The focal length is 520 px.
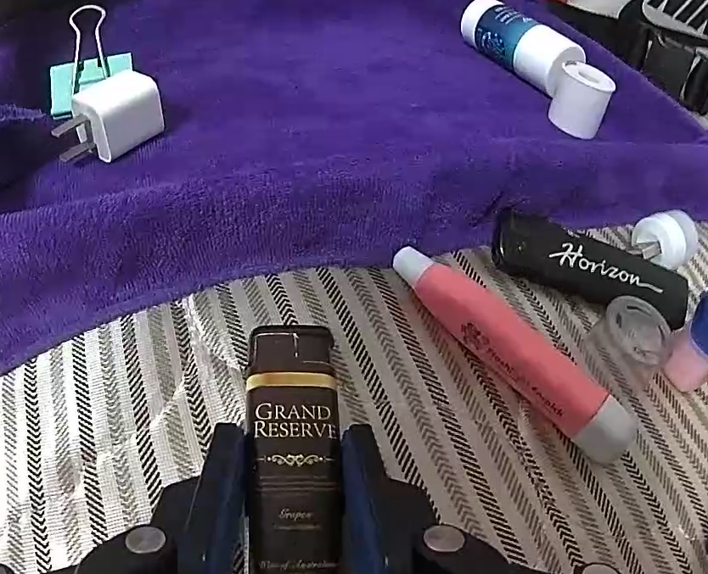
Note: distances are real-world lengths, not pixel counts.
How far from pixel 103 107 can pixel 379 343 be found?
0.436ft

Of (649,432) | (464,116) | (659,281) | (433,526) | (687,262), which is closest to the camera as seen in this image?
(433,526)

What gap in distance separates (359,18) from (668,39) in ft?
0.787

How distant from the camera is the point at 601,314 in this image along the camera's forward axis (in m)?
0.169

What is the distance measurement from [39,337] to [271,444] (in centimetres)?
7.8

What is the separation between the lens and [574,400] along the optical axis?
12.9 cm

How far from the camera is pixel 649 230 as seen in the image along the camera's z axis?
0.179m

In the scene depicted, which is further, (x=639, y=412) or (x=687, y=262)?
(x=687, y=262)

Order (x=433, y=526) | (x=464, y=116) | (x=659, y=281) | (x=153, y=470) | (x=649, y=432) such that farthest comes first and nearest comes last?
(x=464, y=116)
(x=659, y=281)
(x=649, y=432)
(x=153, y=470)
(x=433, y=526)

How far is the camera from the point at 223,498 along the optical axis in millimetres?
87

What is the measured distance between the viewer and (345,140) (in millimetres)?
210

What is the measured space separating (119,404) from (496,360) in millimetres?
104

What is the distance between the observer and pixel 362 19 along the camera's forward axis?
0.970 ft

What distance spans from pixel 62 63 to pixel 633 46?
0.390m

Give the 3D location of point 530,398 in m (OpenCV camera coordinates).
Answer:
(0.050, 0.031, 0.138)

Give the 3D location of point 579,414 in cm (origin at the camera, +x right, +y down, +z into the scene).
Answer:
(6.1, 3.3, 12.7)

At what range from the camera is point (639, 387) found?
0.150 m

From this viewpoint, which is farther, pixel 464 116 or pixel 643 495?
pixel 464 116

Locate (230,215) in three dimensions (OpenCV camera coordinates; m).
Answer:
(-0.033, -0.019, 0.138)

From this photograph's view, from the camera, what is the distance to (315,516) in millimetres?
107

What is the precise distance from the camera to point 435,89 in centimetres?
25.3

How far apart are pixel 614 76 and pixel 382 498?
0.267 meters

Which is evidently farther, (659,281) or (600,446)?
(659,281)
